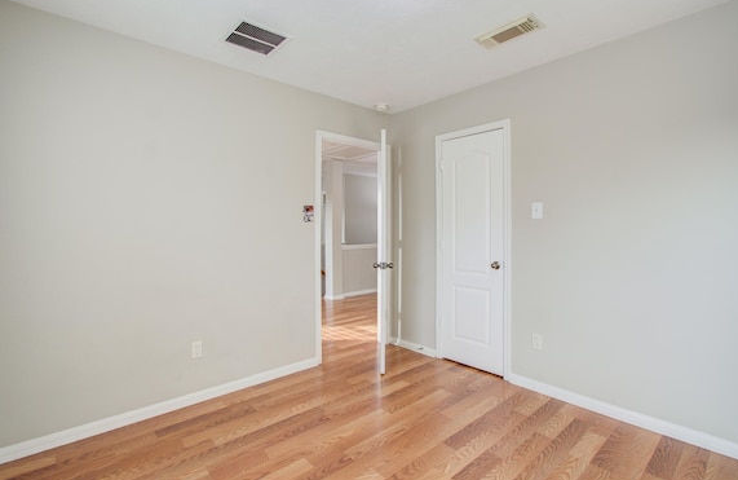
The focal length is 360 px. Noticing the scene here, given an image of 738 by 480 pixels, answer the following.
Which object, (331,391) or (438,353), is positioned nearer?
(331,391)

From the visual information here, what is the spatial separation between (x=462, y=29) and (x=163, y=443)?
10.5 feet

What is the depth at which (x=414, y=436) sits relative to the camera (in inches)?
91.2

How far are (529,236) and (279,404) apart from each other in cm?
235

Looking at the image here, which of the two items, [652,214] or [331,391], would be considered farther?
[331,391]

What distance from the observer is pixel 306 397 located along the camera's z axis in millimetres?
2819

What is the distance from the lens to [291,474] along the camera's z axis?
1958 mm

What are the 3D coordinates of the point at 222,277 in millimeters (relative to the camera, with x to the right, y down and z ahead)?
(-1156, 293, 2842)

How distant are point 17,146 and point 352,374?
2.82 m

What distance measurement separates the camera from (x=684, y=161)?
7.42ft

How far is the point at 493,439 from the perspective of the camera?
2.30m

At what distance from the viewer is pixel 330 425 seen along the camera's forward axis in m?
2.43

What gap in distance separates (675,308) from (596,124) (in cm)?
132

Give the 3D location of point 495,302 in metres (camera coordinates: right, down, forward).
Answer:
(1.11, 0.54, 3.23)

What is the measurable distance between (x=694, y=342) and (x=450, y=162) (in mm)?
2213

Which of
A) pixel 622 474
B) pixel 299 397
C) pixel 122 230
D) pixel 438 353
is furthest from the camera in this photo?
pixel 438 353

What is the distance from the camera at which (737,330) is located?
2.13m

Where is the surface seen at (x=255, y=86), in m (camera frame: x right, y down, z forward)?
(-0.96, -1.29, 2.97)

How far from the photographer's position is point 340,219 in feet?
22.1

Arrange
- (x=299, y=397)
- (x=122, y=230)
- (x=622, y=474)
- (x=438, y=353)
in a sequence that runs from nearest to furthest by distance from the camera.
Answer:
1. (x=622, y=474)
2. (x=122, y=230)
3. (x=299, y=397)
4. (x=438, y=353)

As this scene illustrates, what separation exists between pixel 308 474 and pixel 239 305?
4.64 feet

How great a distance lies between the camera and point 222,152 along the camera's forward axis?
9.22 feet

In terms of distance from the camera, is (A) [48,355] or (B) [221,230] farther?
(B) [221,230]
